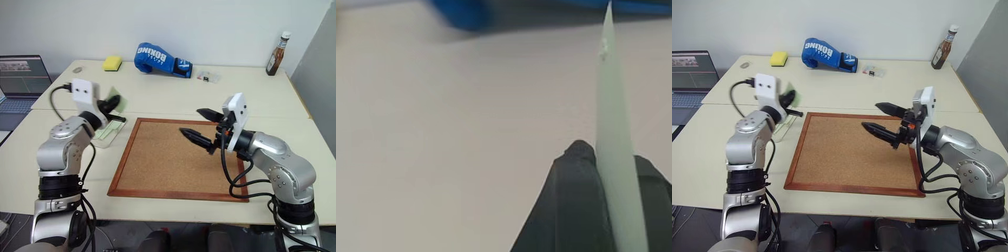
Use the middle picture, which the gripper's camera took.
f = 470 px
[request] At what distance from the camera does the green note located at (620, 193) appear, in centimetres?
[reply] Depth: 7.2 centimetres.
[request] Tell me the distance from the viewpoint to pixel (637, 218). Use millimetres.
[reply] About 67 millimetres.
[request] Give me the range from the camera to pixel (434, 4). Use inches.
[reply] The depth is 17.9 inches.
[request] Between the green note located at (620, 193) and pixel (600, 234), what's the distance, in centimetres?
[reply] It comes to 1.1 centimetres.
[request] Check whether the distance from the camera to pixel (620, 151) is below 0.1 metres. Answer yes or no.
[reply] yes
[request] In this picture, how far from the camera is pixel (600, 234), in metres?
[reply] Close to 0.064 metres.
